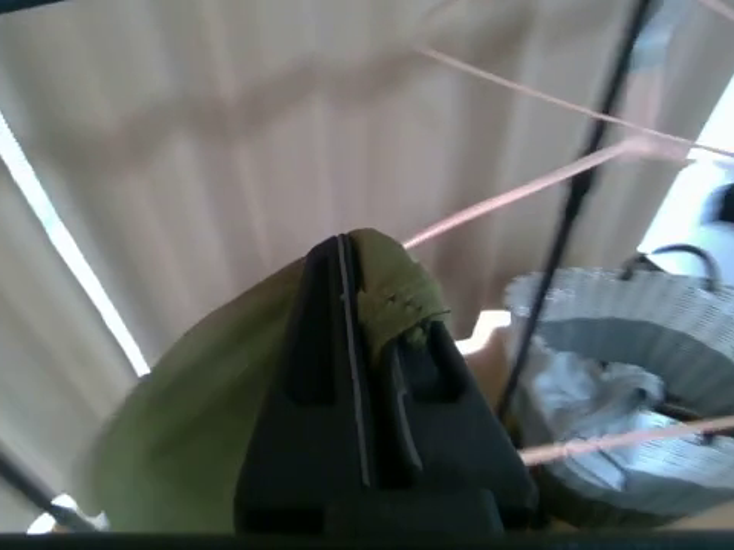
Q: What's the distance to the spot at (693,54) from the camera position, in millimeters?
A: about 908mm
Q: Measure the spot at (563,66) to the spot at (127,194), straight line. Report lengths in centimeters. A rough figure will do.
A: about 68cm
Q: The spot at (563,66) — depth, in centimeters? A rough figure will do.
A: about 80cm
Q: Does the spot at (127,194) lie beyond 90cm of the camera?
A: nope
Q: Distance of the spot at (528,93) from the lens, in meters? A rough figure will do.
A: about 0.80m
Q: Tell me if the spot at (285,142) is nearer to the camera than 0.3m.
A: nope
